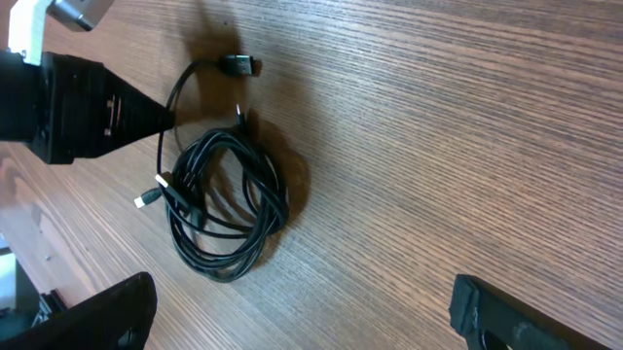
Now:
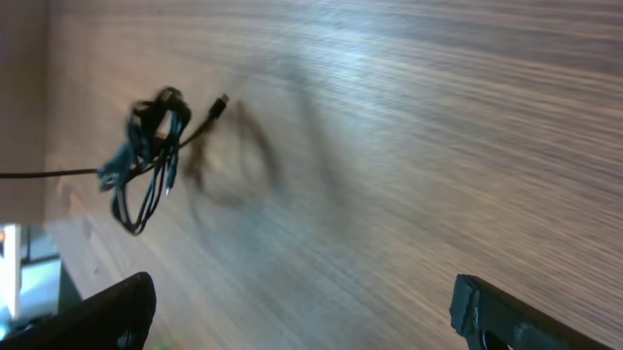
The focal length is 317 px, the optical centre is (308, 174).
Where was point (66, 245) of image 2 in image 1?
[15, 234]
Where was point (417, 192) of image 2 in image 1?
[372, 154]
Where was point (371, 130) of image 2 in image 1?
[327, 93]
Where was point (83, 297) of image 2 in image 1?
[41, 290]
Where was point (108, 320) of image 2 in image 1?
on the gripper
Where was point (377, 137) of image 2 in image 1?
[333, 100]
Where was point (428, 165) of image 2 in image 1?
[383, 126]
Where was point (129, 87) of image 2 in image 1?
hidden
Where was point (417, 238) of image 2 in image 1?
[373, 201]
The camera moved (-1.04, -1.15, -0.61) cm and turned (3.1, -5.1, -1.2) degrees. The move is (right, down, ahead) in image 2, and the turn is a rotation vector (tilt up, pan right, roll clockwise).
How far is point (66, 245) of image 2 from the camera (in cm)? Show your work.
Match in image 1: (15, 234)
Lens distortion: small
With the camera's turn undone = (15, 234) rotated by (-3.1, 5.1, 1.2) degrees = (60, 241)
Disparity in x = 60 - 66 = -6 px, too small to triangulate
Estimated depth ~ 67.5 cm
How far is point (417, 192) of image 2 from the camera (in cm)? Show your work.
Match in image 1: (372, 154)
Lens distortion: small
With the camera's turn undone = (372, 154) rotated by (-3.1, 5.1, 1.2) degrees = (402, 173)
Disparity in y = 173 - 192 = -19 px
Pixels from centre = 173 - 174 = -1 px
Depth = (focal length * move down - pixels from centre * move ahead) / disparity = (317 * (-1.15) - (-1) * (-0.61)) / (-19) = (-364.55 - 0.61) / (-19) = -365.16 / (-19) = 19.2 cm
